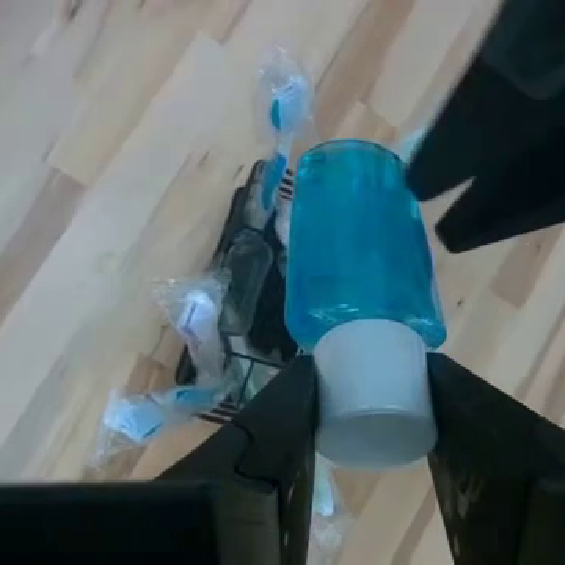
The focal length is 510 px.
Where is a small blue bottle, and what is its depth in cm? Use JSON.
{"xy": [364, 319], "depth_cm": 9.8}
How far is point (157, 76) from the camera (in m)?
0.382
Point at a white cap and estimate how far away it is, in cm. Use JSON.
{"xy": [375, 408], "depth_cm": 8.5}
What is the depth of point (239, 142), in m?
0.396
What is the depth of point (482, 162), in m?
0.127
